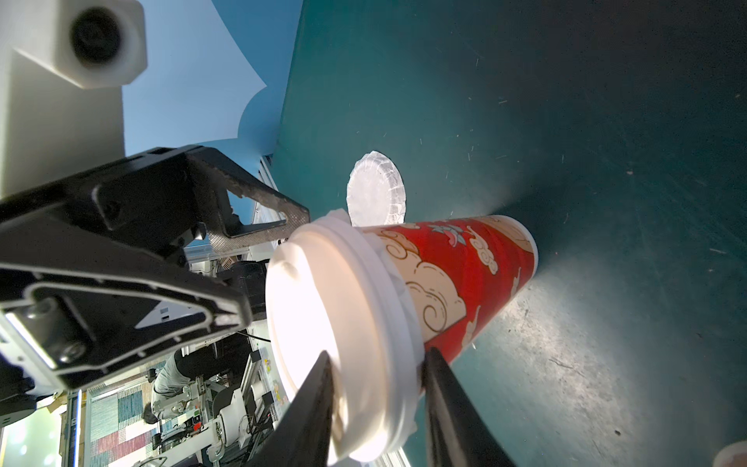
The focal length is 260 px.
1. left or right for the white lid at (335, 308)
left
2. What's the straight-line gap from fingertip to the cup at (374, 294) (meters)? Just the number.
0.03
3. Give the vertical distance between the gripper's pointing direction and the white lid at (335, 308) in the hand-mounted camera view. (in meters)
up 0.03
